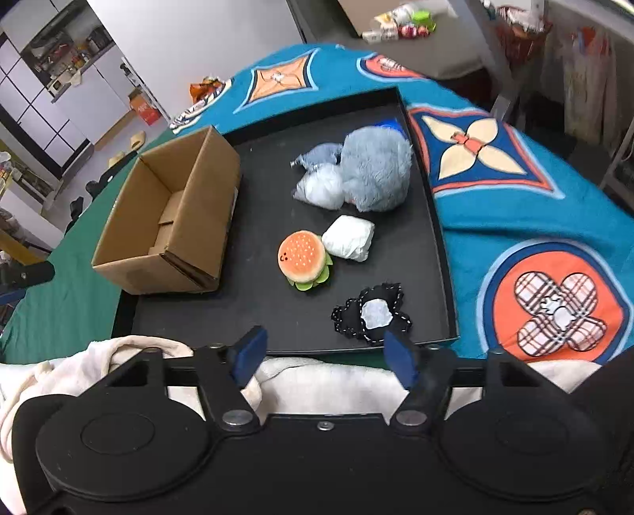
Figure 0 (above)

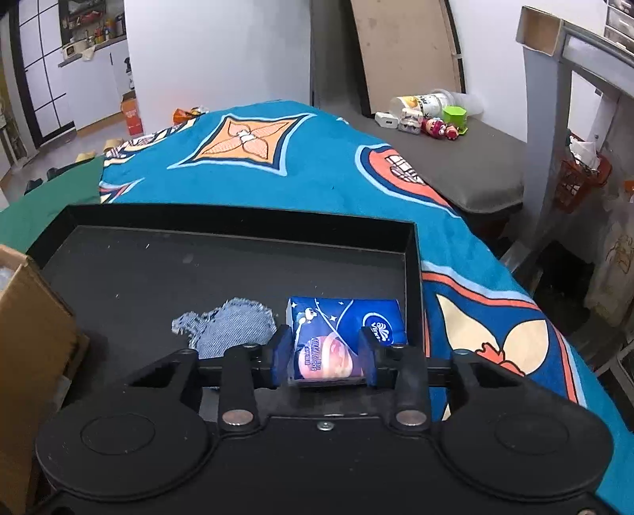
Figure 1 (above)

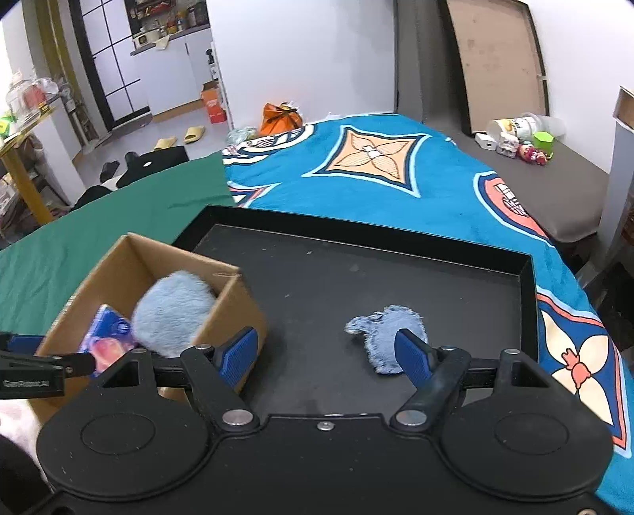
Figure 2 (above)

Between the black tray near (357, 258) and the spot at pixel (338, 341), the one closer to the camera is the spot at pixel (338, 341).
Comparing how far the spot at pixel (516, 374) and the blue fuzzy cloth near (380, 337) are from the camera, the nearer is the spot at pixel (516, 374).
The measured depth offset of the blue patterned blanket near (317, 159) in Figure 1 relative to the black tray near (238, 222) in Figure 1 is 0.11 metres.
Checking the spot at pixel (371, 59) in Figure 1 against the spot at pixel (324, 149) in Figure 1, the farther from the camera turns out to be the spot at pixel (371, 59) in Figure 1.
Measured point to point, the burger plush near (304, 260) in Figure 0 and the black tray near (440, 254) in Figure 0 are 0.13 metres apart.
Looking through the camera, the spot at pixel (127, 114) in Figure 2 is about 2.33 metres away.
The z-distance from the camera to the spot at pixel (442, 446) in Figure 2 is 0.05 metres.
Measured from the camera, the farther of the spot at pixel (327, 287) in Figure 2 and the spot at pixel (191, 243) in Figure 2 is the spot at pixel (191, 243) in Figure 2.
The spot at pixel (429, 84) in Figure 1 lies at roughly 0.60 metres from the camera.
